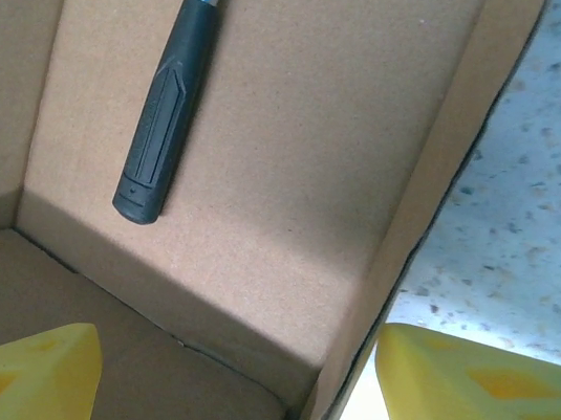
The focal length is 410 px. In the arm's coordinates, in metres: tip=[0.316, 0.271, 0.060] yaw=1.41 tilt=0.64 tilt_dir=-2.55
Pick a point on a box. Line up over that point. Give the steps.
Box: at (368, 51)
Going straight down, the gripper lands at: (302, 294)
Offset right in the picture ≈ 0.022 m
Offset up in the picture ≈ 0.076 m
Picture right, in the arm's axes = (cos(yaw), sin(yaw)) = (cos(1.41), sin(1.41)) = (0.160, 0.987)
Picture up, in the arm's axes = (-sin(yaw), cos(yaw)) = (-0.987, 0.160)
Move = offset right × picture right + offset up × picture up = 0.022 × (0.160, 0.987) + 0.076 × (-0.987, 0.160) = (-0.071, 0.034) m
Target = tip + move = (0.316, 0.271) + (-0.071, 0.034) = (0.245, 0.305) m
Length of the move = √((-0.071)² + 0.034²) = 0.079 m
Already lined up (within 0.02 m)? 0.079 ≥ 0.02, so no
